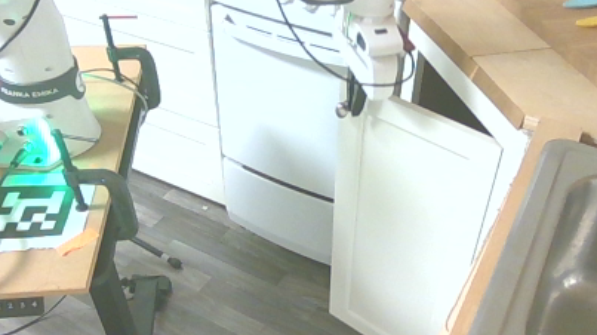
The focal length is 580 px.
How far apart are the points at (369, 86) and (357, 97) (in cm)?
9.9
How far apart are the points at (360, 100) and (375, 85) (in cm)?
12.8
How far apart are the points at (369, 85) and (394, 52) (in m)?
0.068
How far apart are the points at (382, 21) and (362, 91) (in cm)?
15.6
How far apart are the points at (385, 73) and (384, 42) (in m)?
0.051
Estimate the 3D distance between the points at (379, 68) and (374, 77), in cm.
1.7
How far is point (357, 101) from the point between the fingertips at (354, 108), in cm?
3.0
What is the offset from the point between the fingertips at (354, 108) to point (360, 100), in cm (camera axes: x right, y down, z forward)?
1.0, -1.4, -2.8
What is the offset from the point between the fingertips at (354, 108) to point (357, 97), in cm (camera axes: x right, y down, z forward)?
0.4, -1.9, -3.7
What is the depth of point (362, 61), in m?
0.983
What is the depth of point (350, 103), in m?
1.088
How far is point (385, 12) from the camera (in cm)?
93.2
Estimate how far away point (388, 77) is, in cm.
94.8
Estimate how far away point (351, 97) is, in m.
1.075
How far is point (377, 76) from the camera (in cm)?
93.9
